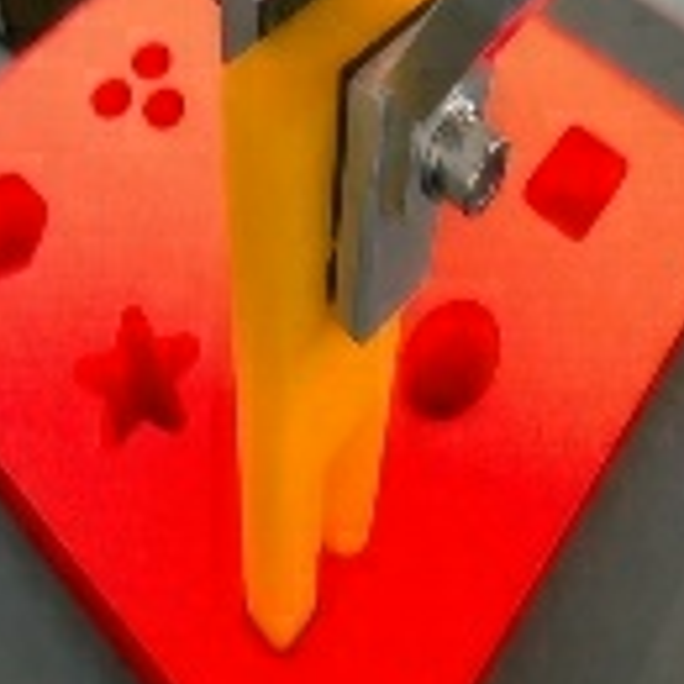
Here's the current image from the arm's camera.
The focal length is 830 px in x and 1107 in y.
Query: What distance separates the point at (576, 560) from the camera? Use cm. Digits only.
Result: 28
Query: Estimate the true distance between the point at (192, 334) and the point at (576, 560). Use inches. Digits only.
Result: 5
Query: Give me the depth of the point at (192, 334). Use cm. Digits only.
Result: 25
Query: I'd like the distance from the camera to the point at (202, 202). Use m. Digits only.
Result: 0.28
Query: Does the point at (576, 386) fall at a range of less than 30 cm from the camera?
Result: Yep.
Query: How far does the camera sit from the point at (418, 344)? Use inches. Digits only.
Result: 10
